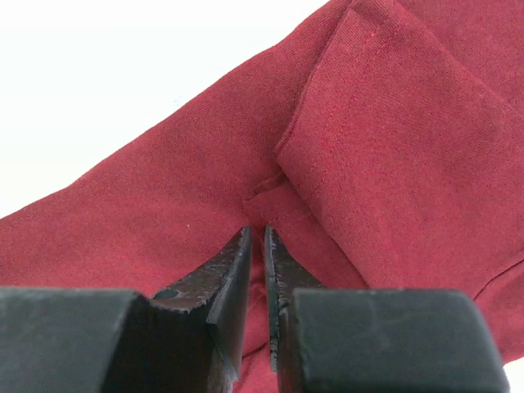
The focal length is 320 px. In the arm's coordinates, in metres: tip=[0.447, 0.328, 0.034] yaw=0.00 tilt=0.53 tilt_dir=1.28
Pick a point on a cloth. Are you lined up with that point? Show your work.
Cloth: pixel (366, 137)
Going straight down, the gripper lands at: (256, 234)
Error right in the picture: about 0.050 m
Error up in the picture: about 0.044 m
Picture right, in the arm's axes = (cos(yaw), sin(yaw)) = (cos(0.00), sin(0.00)) = (1.000, 0.000)
Picture up, in the arm's axes = (-sin(yaw), cos(yaw)) = (0.000, 1.000)
Move = error right * picture right + error up * picture up = 0.050 * (1.000, 0.000) + 0.044 * (0.000, 1.000) = (0.050, 0.044) m
Target = tip + move = (0.447, 0.328) + (0.050, 0.044) = (0.497, 0.372) m
Distance to move = sqrt(0.050^2 + 0.044^2) = 0.067 m
Lined up (within 0.02 m)? 0.067 >= 0.02, so no
